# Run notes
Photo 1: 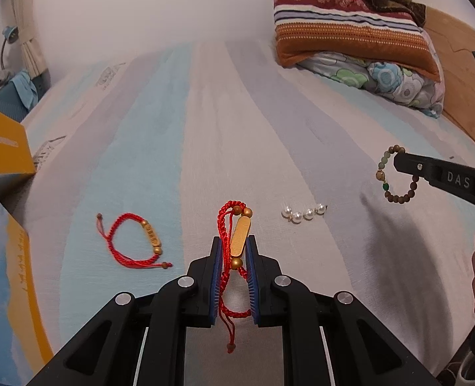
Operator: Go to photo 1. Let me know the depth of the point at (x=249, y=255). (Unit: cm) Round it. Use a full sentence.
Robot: The distance between the lens and the point at (x=249, y=255) is 10 cm.
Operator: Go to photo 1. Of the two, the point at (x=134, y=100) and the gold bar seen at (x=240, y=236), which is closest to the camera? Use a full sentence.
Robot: Of the point at (x=134, y=100) and the gold bar seen at (x=240, y=236), the shallower in depth is the gold bar seen at (x=240, y=236).
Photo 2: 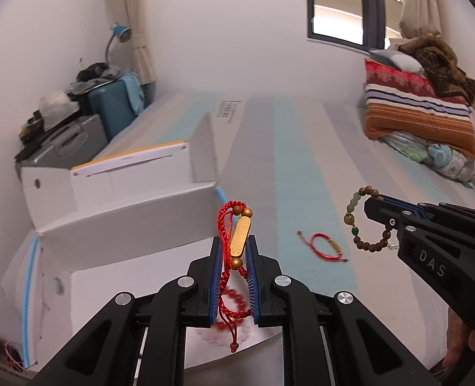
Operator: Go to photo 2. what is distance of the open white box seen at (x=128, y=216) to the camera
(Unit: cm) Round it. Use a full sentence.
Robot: The camera sees the open white box seen at (x=128, y=216) at a depth of 28 cm.
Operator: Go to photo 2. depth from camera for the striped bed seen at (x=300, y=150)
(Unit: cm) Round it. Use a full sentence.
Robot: The range from the camera to the striped bed seen at (x=300, y=150) is 69 cm.
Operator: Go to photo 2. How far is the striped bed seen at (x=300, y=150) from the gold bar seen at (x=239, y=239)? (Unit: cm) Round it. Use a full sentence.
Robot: Taking depth into account, the striped bed seen at (x=300, y=150) and the gold bar seen at (x=239, y=239) are 64 cm apart.
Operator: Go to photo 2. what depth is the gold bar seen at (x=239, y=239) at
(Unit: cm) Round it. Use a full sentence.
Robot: The distance between the lens and the gold bar seen at (x=239, y=239) is 12 cm.
